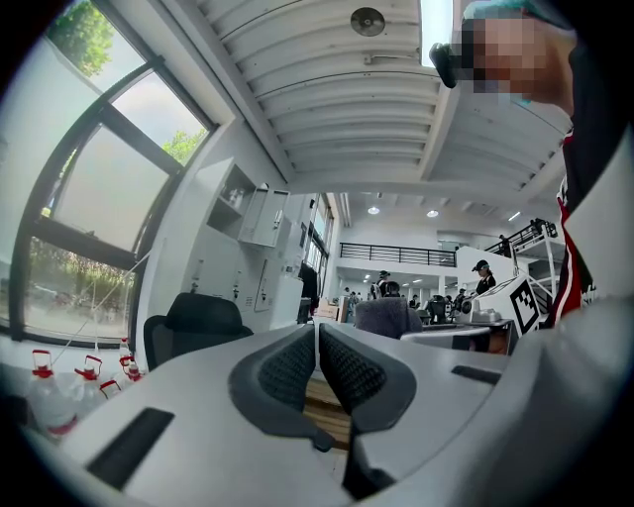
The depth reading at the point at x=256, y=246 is 1.1m.
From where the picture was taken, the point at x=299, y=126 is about 1.5m away.
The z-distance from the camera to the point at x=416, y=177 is 1.7m.
